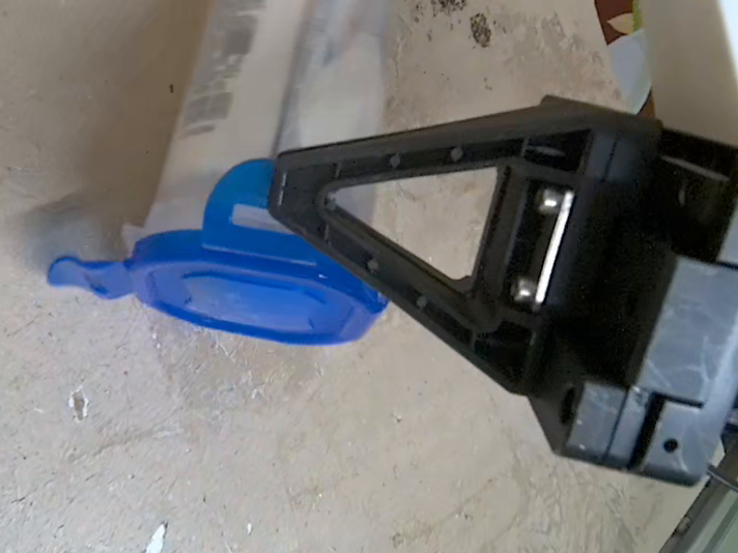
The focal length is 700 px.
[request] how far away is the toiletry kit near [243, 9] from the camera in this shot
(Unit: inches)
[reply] Roughly 9.2 inches.
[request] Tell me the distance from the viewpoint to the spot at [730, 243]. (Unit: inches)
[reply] It's 5.5 inches away.
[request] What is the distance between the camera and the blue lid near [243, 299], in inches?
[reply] About 8.2 inches.
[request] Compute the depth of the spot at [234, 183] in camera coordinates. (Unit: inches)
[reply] The camera is 7.8 inches from the spot at [234, 183].
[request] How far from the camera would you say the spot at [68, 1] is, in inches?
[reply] Close to 9.7 inches.
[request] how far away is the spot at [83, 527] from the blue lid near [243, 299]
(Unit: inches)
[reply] 3.8 inches
